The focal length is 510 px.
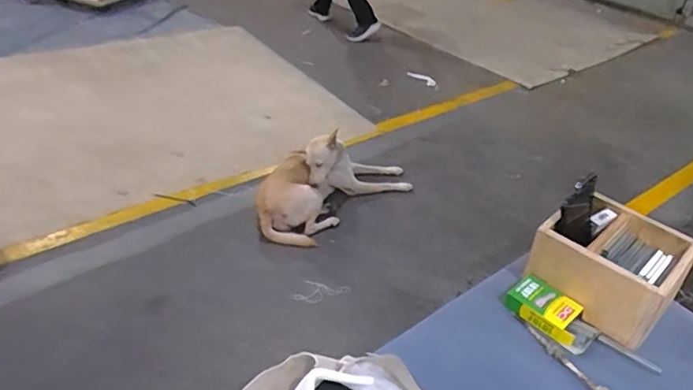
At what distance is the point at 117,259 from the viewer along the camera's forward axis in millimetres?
2099

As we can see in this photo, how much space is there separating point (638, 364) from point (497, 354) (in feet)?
0.735

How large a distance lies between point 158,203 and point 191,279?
0.534 m

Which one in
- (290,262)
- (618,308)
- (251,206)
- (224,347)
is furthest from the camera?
(251,206)

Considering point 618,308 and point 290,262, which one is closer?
point 618,308

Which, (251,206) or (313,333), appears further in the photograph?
(251,206)

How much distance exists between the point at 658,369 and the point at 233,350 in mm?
1418

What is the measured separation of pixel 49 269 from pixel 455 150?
6.380 ft

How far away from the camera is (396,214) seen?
2.378 metres

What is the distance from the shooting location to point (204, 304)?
1.964m

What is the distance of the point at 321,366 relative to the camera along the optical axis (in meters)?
0.687

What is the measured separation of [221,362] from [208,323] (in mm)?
161

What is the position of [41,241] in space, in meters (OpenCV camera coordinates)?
(-1.229, 0.189, 2.138)

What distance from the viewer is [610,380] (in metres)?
0.777

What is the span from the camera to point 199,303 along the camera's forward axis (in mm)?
1968

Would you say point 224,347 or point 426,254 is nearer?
point 224,347

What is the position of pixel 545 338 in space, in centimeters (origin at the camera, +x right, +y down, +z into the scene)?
(33.4, 24.2, 84.1)

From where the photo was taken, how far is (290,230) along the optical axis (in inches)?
88.42

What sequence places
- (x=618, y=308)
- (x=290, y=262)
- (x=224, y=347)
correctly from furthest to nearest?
(x=290, y=262)
(x=224, y=347)
(x=618, y=308)

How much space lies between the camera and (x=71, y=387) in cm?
167.1

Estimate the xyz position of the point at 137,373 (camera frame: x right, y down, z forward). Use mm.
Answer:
(-701, 600, 1756)

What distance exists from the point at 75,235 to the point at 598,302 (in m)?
2.054

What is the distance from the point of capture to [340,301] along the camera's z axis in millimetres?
1973
